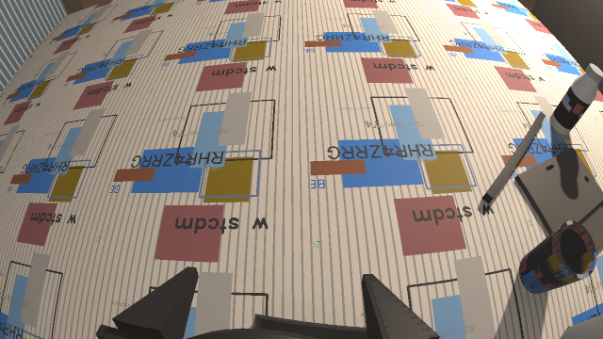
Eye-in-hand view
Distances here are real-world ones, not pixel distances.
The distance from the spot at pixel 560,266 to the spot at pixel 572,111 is 30 centimeters.
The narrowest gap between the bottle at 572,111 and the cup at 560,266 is 24 centimeters.
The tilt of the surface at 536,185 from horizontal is 0 deg.
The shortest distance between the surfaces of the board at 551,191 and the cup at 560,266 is 3 centimeters.
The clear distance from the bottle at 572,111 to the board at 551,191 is 3 centimeters.
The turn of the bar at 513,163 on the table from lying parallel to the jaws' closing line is 40 deg.
